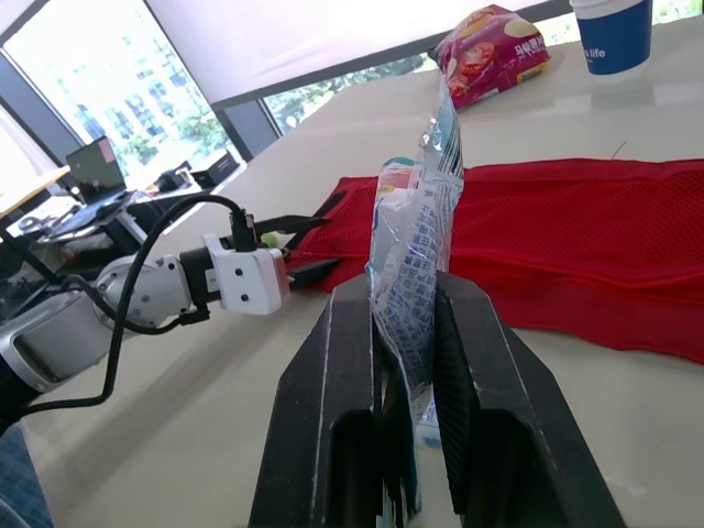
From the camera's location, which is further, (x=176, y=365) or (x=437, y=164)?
(x=176, y=365)

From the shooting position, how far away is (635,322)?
0.771 ft

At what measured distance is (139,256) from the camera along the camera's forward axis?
0.33m

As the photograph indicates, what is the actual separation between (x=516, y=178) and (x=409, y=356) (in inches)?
13.88

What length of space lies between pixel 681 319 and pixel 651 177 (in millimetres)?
137

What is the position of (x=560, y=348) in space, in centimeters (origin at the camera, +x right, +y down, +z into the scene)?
(12.0, 4.8, 25.2)

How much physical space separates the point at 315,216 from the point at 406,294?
1.446 ft

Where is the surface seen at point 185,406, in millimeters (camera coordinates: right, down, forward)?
(-144, 119, 362)

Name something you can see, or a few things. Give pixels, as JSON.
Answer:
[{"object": "clear packet", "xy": [419, 197]}]

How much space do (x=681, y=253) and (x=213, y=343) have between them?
375 millimetres

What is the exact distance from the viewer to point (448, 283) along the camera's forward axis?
80 mm

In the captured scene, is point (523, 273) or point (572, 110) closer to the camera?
point (523, 273)

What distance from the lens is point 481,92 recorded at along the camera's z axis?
55.3 cm

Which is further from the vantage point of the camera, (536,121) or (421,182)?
(536,121)

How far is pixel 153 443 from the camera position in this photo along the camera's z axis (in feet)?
1.13

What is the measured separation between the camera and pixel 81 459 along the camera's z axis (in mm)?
369

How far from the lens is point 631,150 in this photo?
1.187 feet

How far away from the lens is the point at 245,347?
38.8 centimetres
